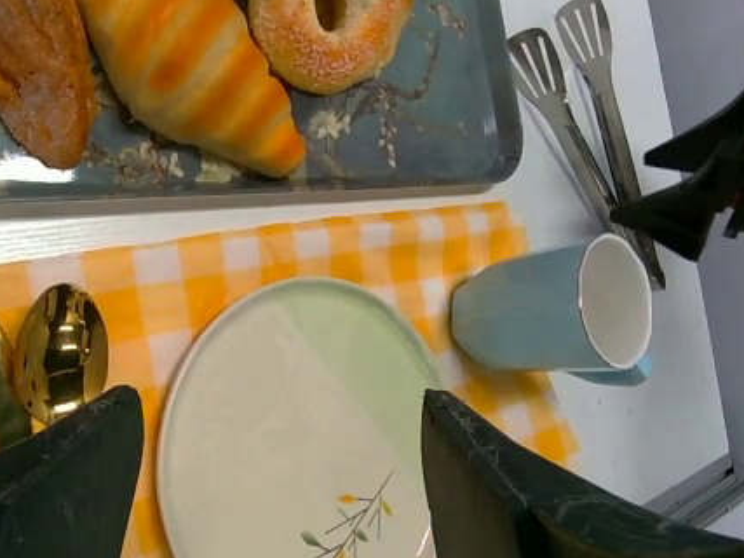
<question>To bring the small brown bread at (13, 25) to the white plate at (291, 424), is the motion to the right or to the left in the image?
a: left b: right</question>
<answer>b: right</answer>
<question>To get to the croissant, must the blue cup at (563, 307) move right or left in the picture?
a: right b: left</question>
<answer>b: left</answer>
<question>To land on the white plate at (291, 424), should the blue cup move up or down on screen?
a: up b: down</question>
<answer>b: down</answer>
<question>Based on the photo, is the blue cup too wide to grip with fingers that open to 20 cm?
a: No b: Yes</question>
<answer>a: No</answer>
